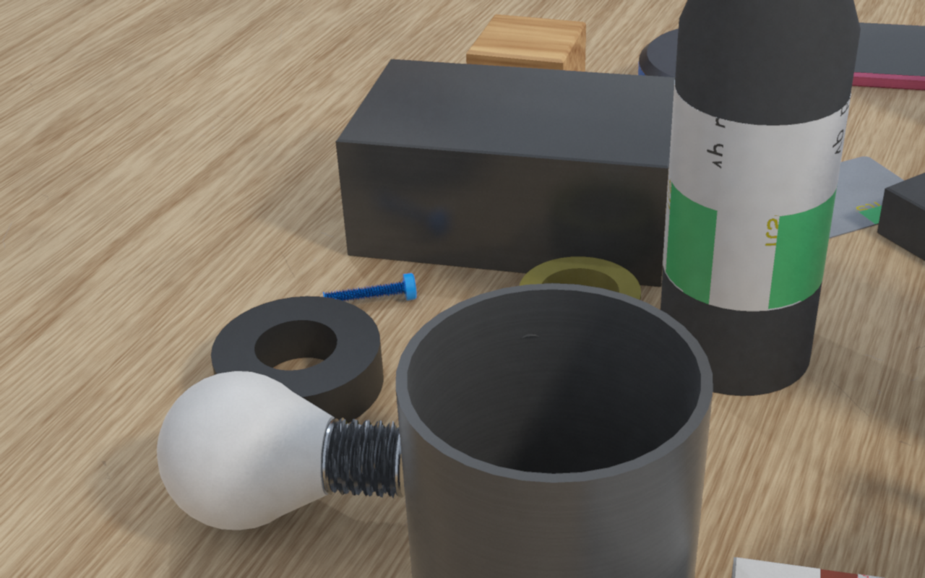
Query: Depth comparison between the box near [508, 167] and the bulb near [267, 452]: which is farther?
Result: The box.
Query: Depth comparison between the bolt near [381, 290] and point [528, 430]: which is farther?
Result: The bolt near [381, 290].
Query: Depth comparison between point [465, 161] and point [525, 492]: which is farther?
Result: Point [465, 161].
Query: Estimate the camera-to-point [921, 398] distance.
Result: 18.6 in.
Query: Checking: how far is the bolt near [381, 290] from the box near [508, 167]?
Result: 3.0 in.
